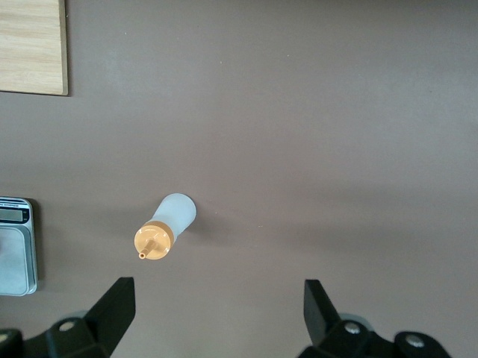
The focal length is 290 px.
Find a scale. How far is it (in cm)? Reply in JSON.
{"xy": [15, 247], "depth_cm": 55.4}
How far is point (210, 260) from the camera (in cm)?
58.4
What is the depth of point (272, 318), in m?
0.605
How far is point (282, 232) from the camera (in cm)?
56.7
